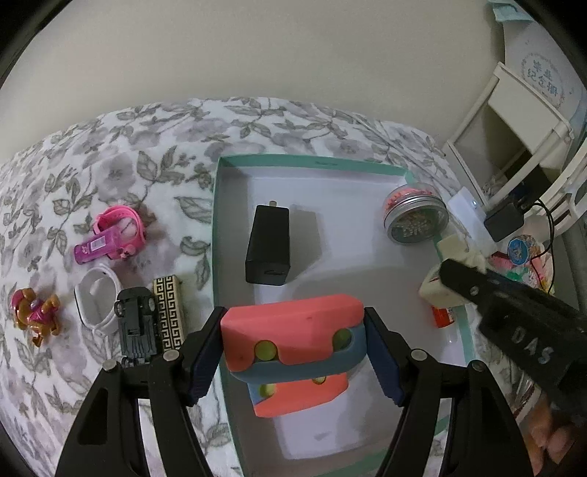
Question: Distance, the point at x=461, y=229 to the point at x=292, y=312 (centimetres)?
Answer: approx 31.7 centimetres

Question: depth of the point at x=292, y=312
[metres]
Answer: Roughly 0.101 metres.

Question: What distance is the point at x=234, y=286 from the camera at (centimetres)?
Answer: I'd estimate 17.7 centimetres.

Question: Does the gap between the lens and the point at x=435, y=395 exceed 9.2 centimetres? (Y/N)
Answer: N

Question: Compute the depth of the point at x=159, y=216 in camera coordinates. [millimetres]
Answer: 193 millimetres from the camera.

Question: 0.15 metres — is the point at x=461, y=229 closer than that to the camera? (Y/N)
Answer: N

